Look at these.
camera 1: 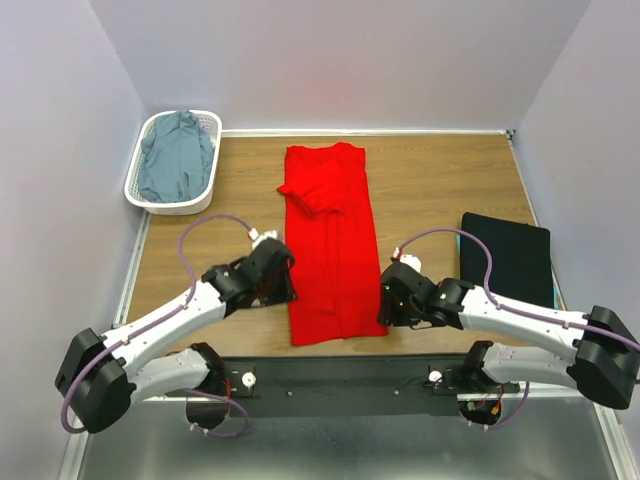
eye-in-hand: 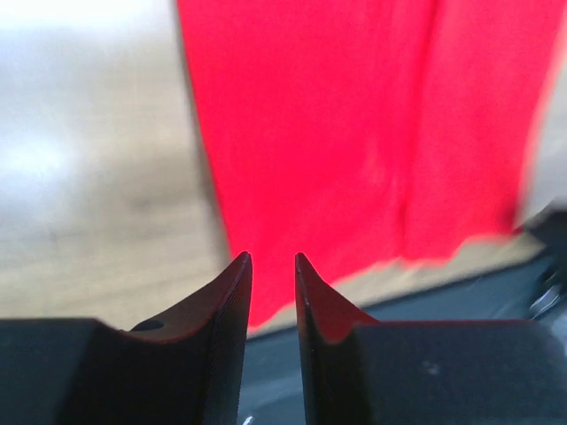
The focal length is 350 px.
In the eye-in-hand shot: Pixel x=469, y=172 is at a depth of 10.2 inches.
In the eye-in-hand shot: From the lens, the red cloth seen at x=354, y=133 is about 8.2 inches away.
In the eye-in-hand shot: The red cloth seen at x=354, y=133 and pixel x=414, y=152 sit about 2.0 inches from each other.
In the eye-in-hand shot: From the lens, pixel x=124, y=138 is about 6.6 inches away.
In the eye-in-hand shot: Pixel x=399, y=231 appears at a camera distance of 10.1 inches.
